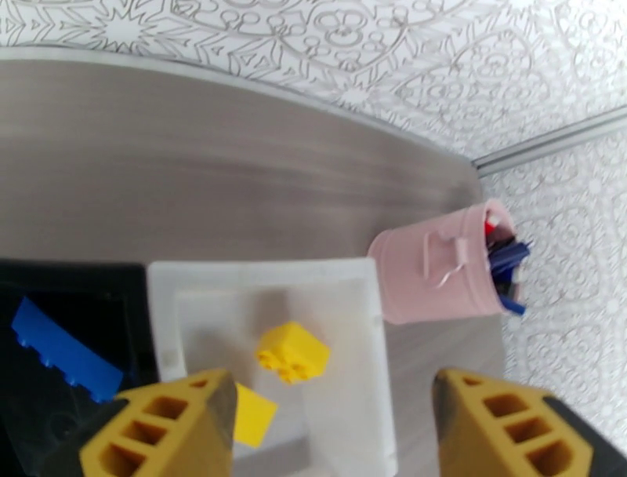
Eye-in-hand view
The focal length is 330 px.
**Question:** If the photo were cut vertically halfway between the small yellow lego at (255, 409) and the blue lego at (83, 368), would the blue lego at (83, 368) be on the left or right piece?
A. left B. right
**Answer:** A

**Question:** If the gripper shifted slightly left, as seen from its camera, would its distance to the blue lego at (83, 368) become smaller or larger?
A. larger B. smaller
**Answer:** B

**Question:** Drag the white bin at (212, 308) horizontally toward the nearest side edge of the frame. Which of its sides is at the back, left or right?
A. left B. right
**Answer:** B

**Question:** Which sideways direction, left or right, would not bring the gripper nearer to the small yellow lego at (255, 409) as the camera sees it?
A. right B. left
**Answer:** A

**Question:** If depth is the z coordinate along the optical axis, pointing away from the lens, is the depth of the small yellow lego at (255, 409) lower than that of the blue lego at (83, 368)?
A. yes B. no
**Answer:** B

**Question:** Sharing only one half of the picture, left or right, which half would mostly leave out the white bin at (212, 308)?
A. right B. left
**Answer:** A

